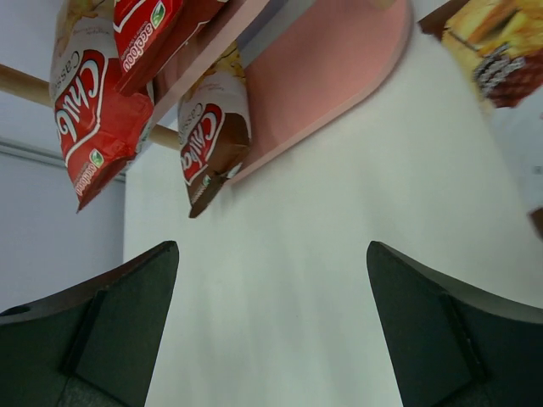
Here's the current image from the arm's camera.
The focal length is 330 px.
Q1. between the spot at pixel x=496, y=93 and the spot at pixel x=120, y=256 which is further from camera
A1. the spot at pixel x=120, y=256

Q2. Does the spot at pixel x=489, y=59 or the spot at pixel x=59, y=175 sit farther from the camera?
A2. the spot at pixel x=59, y=175

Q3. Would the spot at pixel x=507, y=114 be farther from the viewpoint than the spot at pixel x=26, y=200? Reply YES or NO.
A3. NO

